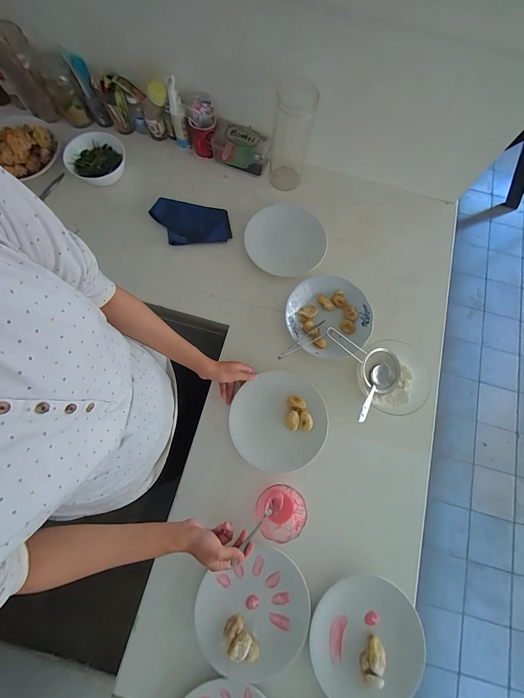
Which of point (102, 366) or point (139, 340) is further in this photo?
point (139, 340)

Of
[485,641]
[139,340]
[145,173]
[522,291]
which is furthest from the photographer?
[522,291]

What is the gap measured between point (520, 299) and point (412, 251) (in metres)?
1.353

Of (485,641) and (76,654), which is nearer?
(76,654)

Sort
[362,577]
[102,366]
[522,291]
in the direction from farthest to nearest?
[522,291] → [362,577] → [102,366]

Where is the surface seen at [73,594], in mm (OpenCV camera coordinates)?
(-707, 920, 1046)

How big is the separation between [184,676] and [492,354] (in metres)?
1.738

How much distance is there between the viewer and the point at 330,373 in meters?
0.606

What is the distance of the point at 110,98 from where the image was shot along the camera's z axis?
683 millimetres

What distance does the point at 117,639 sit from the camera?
3.349 ft

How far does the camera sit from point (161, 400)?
0.456 m

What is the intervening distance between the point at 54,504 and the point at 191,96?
83.7 centimetres

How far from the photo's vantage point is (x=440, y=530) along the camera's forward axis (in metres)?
1.277

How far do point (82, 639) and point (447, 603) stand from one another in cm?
143.4

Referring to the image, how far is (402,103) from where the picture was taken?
1.992 ft

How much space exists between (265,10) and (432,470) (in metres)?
1.699

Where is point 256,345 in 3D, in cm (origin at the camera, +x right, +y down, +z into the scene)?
(-1.3, -0.9, 64.0)

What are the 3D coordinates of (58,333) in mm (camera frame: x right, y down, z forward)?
(-178, -13, 244)

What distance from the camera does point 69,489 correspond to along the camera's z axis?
266mm

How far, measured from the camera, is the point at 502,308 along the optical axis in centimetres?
152.3

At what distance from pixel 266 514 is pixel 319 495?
0.167m

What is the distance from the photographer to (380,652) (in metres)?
0.485

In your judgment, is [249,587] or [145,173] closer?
[249,587]
